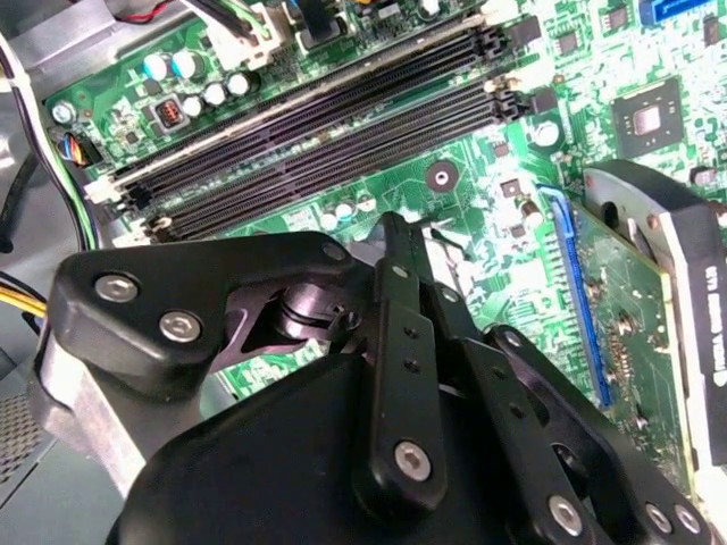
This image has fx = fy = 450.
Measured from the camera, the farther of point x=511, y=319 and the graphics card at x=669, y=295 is point x=511, y=319.
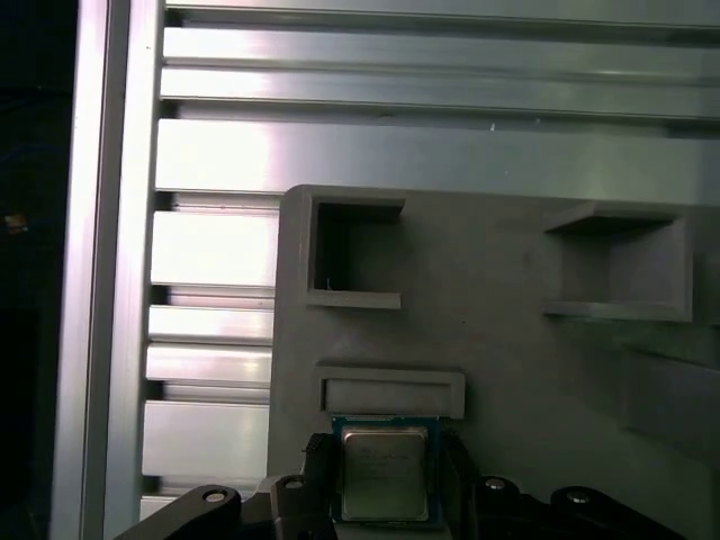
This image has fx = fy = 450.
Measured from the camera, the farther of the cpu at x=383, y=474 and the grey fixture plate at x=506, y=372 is the grey fixture plate.
